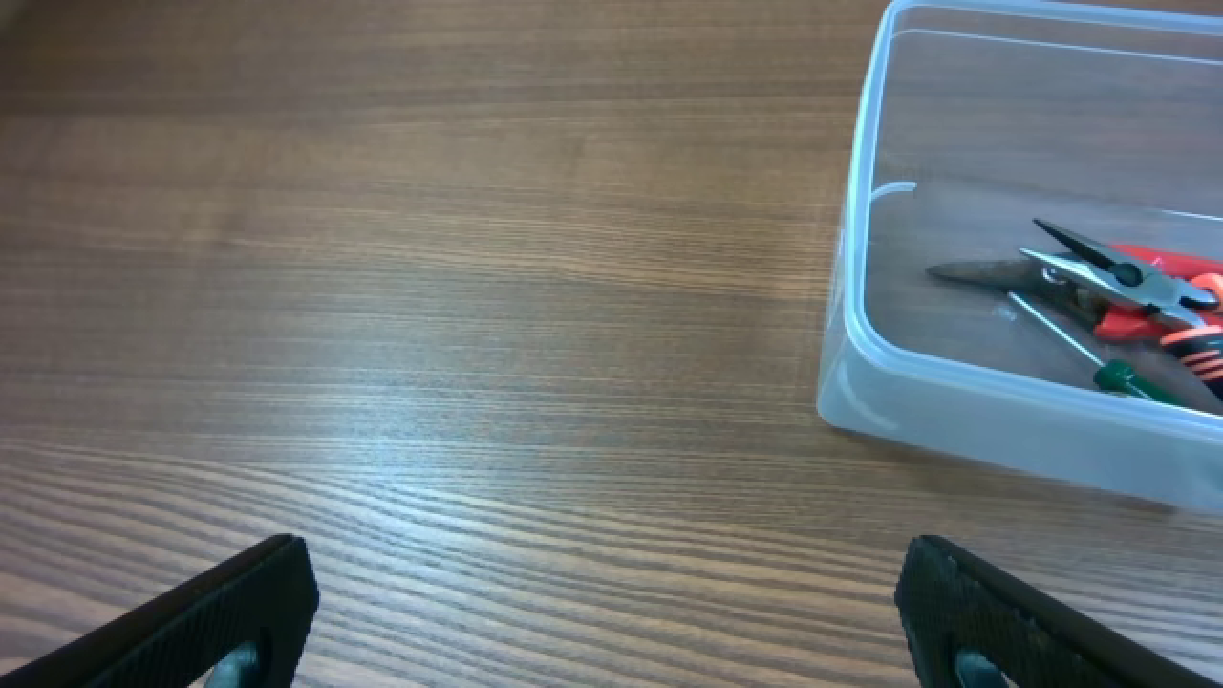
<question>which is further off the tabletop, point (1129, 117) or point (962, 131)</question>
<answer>point (1129, 117)</answer>
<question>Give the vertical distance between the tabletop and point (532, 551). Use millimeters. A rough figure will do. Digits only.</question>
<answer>0</answer>
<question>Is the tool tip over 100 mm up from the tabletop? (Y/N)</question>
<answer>Y</answer>
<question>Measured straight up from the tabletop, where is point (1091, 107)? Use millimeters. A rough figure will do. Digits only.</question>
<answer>50</answer>
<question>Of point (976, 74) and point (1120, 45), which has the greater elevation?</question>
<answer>point (1120, 45)</answer>
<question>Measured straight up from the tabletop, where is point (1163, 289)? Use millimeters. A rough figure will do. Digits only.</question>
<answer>20</answer>
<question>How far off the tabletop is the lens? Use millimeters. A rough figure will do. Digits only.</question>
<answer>285</answer>
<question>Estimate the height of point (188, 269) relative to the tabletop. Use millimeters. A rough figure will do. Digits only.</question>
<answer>0</answer>
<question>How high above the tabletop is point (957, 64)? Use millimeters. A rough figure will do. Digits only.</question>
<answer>68</answer>
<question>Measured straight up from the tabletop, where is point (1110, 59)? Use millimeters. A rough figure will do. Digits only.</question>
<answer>77</answer>
